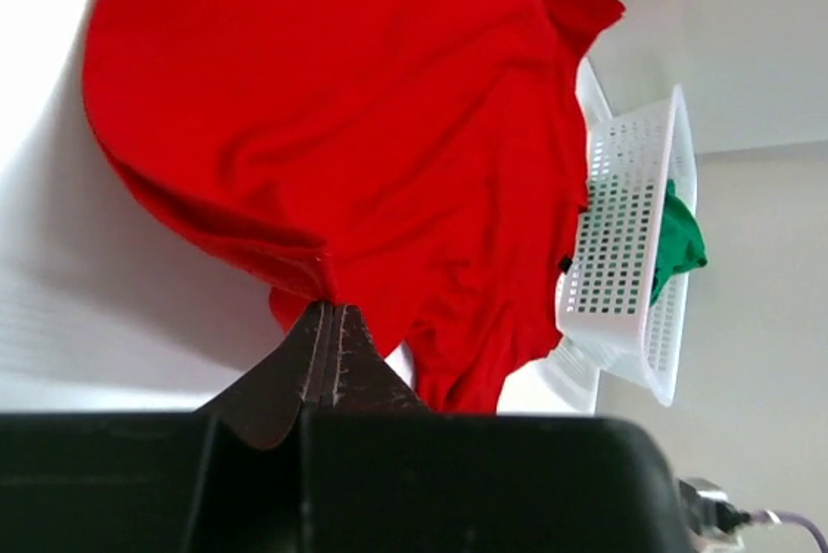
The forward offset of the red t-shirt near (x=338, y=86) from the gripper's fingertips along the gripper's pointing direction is 18 cm.
